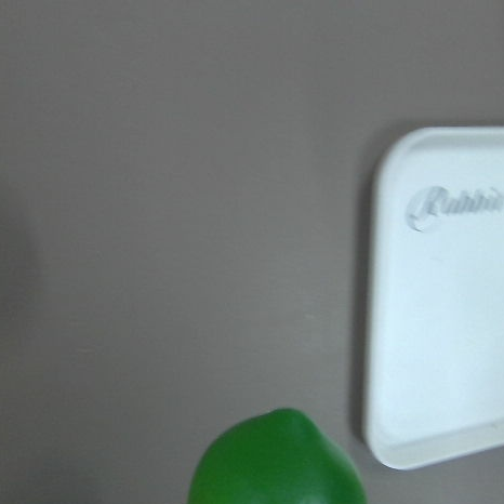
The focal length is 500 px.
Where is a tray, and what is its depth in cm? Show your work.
Location: (472, 323)
Edge pixels: (471, 128), (471, 453)
Apparent size = 453 - 128 = 325 px
Real size ≈ 22.2 cm
Distance from the camera = focal length * real size / apparent size = 500 * 22.2 / 325 = 34.2 cm
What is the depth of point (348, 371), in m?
0.306
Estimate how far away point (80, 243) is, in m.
0.235
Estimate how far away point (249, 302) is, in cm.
27.3
